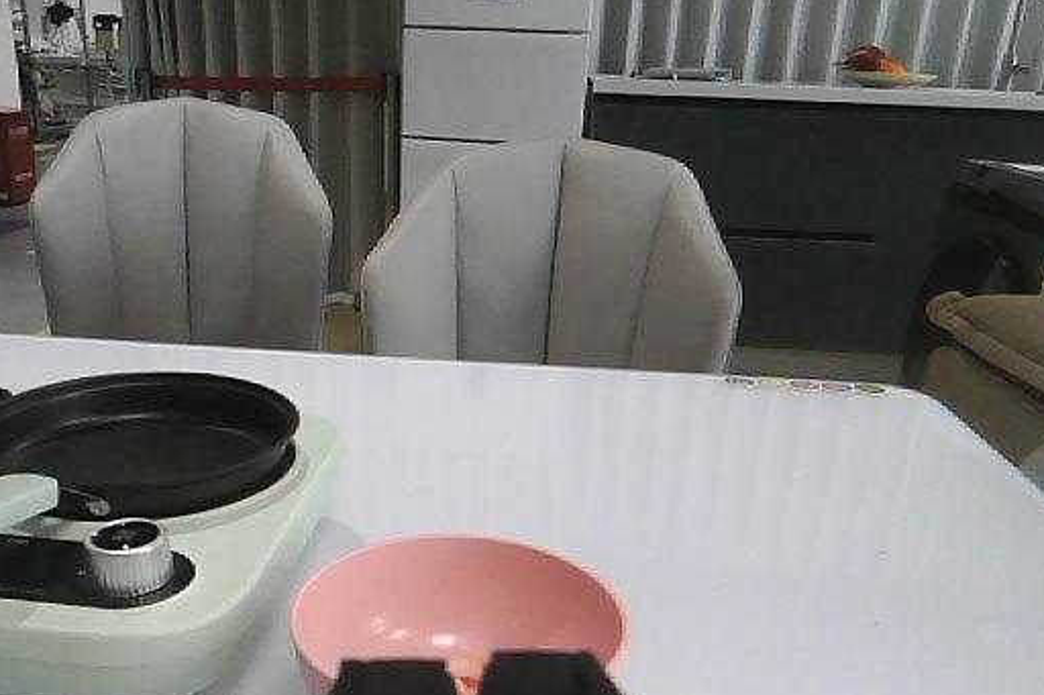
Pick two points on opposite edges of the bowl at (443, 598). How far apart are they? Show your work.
Actual size ≈ 12.8 cm
Edges: (292, 611), (624, 635)
Size in pixels = sqrt((624 - 292)^2 + (635 - 611)^2) = 333 px
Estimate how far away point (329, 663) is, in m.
0.385
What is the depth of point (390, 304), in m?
1.277
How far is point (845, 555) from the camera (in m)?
0.585
